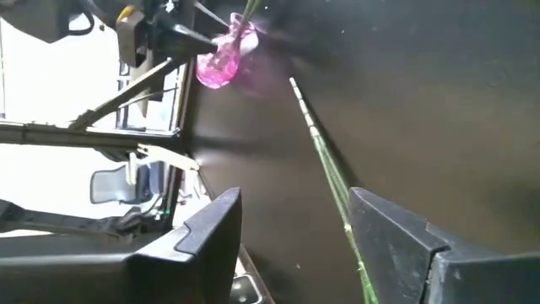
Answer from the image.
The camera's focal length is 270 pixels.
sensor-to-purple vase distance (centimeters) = 39.9
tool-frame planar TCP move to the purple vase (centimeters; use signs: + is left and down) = [+9.4, -3.6]
